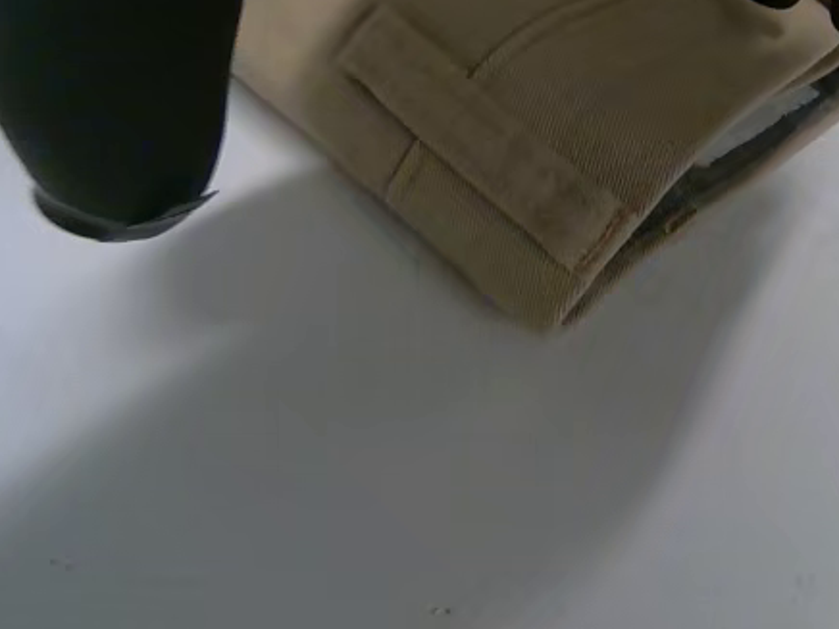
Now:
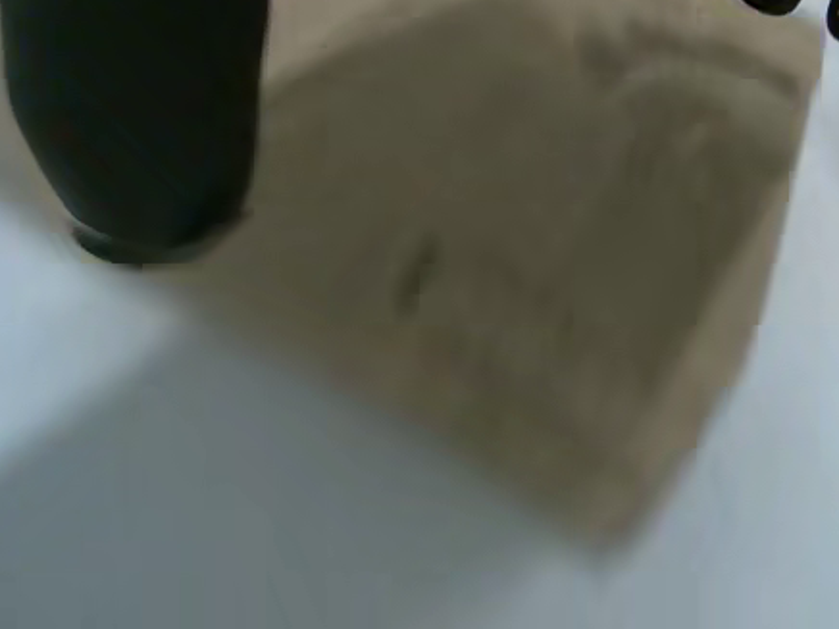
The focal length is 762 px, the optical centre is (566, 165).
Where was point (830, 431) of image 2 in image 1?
out of view
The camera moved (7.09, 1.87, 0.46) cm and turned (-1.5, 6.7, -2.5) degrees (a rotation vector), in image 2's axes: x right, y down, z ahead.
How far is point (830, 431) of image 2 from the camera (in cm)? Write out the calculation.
Same point in image 1: out of view, so can't triangulate
Estimated depth: about 19.4 cm
